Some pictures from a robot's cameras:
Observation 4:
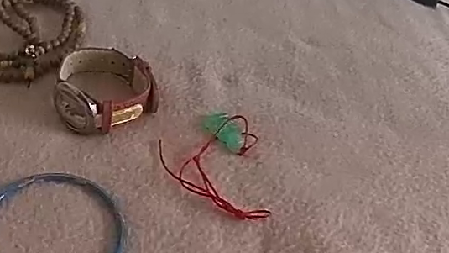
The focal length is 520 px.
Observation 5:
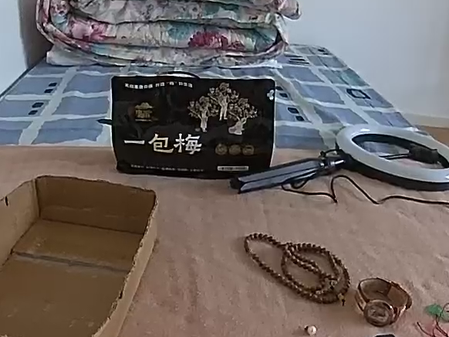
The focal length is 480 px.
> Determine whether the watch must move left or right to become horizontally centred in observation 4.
Right.
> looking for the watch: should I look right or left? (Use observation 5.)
Right.
